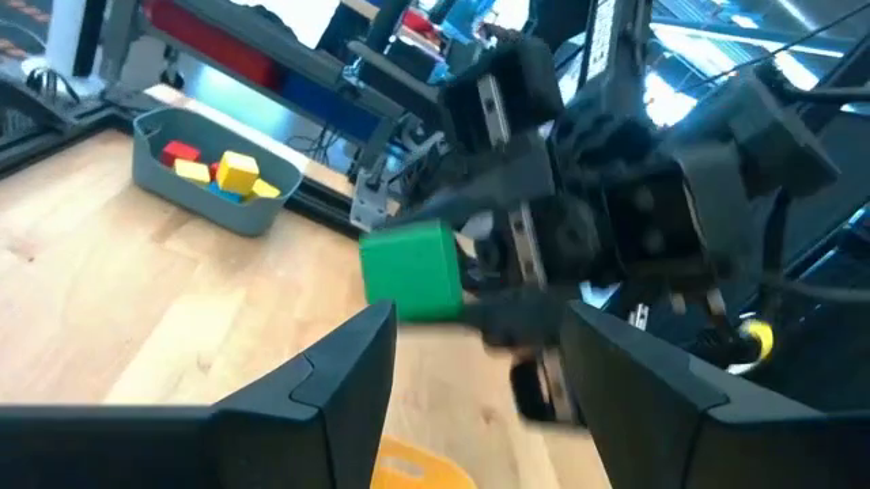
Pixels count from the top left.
Prompt: Is the sign of range_to(the blue block at <215, 190>) minus range_to(the green cube at <409, 256>) positive or negative?
Response: positive

Prompt: Would moving the green cube at <409, 256> leftward in the camera view bring it horizontally closer to the blue block at <215, 190>?
Response: yes

Prompt: If the image were flipped horizontally, which would be further left, the green cube at <409, 256> or the yellow block at <237, 175>?
Response: the green cube

Prompt: Compared with the green cube at <409, 256>, does the yellow block at <237, 175> need the focus ring turned more toward infinity?
Response: yes

